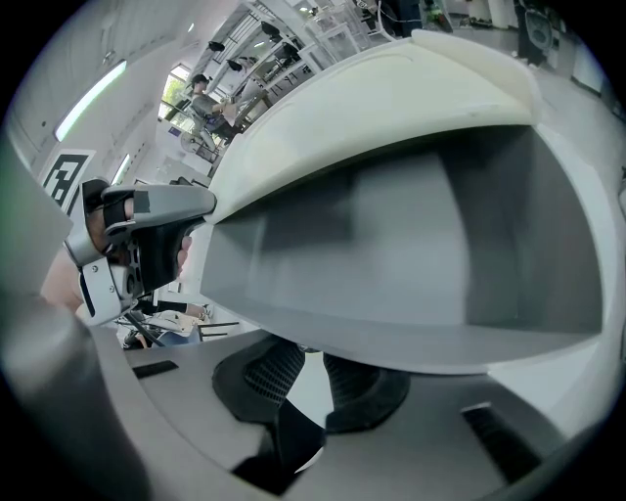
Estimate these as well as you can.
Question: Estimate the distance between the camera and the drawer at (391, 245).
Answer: 10.1 cm.

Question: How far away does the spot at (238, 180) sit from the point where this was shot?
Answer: 10.9 cm.

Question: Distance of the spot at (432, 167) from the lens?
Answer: 9.2 cm.

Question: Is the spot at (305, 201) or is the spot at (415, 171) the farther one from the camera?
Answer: The spot at (305, 201).

